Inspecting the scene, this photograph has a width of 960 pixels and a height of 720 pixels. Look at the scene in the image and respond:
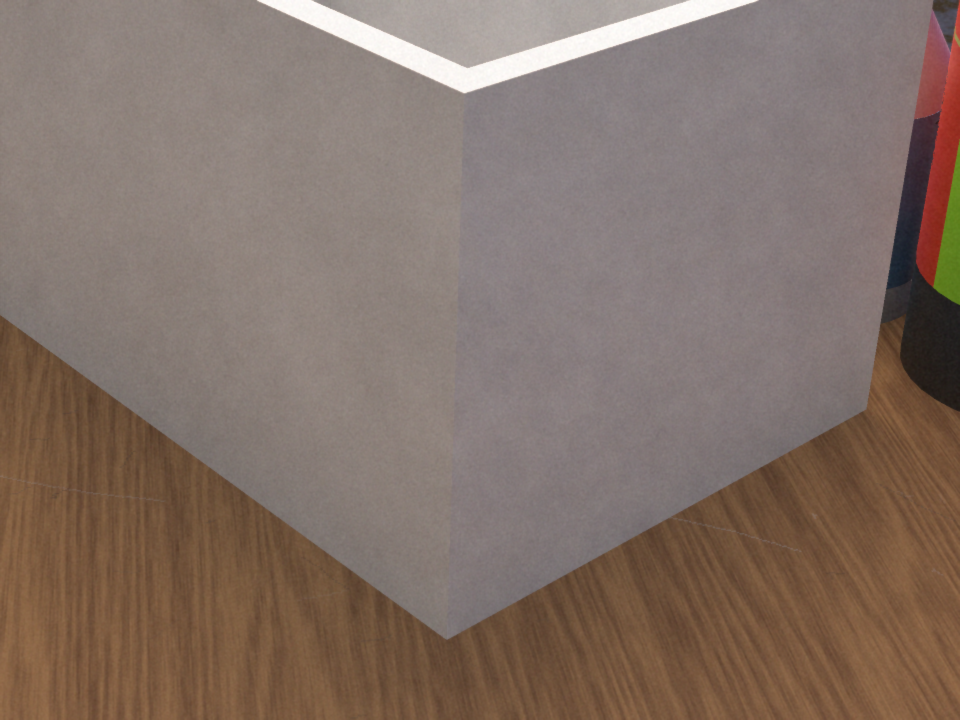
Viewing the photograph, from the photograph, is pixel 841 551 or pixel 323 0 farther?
pixel 323 0

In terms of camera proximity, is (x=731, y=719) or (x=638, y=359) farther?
(x=638, y=359)

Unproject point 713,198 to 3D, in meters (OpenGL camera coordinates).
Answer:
(0.068, 0.047, -0.544)

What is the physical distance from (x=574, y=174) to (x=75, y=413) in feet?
0.75

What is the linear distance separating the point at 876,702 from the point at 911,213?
0.23 meters

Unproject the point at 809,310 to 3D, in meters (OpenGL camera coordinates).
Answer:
(0.108, 0.016, -0.606)

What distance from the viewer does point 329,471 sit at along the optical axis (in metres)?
0.56

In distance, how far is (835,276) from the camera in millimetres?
609

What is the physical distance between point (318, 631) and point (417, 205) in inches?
5.37

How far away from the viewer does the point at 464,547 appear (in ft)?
1.73

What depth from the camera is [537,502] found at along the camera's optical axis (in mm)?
543

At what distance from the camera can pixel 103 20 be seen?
1.872ft

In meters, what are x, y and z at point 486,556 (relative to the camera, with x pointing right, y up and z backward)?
(0.002, -0.057, -0.537)

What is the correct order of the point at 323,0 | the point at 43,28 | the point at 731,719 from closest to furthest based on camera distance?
the point at 731,719
the point at 43,28
the point at 323,0

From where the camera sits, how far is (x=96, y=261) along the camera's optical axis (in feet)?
2.05

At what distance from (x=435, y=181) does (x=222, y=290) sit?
120 mm

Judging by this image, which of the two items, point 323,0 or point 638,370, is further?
point 323,0

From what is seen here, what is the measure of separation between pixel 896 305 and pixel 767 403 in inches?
5.01

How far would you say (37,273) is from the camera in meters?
0.66

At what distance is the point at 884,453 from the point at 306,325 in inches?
8.46

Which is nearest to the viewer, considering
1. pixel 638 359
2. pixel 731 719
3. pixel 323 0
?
pixel 731 719

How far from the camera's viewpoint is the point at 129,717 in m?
0.51

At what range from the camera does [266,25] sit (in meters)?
0.51
